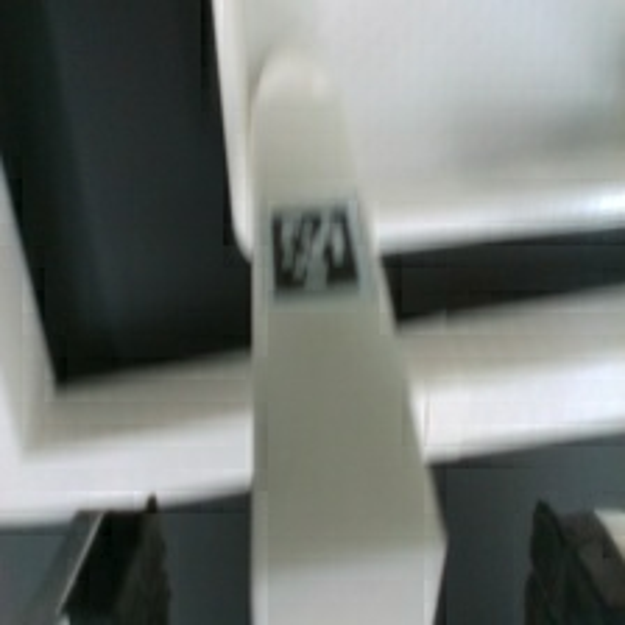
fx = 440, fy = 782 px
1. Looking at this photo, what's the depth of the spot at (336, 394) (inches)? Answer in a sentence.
From the lens, the spot at (336, 394) is about 3.3 in away.
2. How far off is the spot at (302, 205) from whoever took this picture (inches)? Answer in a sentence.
Relative to the camera, the spot at (302, 205) sits at a depth of 4.7 in.
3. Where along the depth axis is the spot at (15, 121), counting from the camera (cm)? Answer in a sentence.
In camera coordinates, the spot at (15, 121) has a depth of 19.4 cm.
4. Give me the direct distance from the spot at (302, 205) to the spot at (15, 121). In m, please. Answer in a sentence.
A straight line from the spot at (302, 205) to the spot at (15, 121) would be 0.153 m long.
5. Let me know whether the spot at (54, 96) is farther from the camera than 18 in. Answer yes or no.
no
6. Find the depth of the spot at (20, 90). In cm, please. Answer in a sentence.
The depth of the spot at (20, 90) is 19.1 cm.
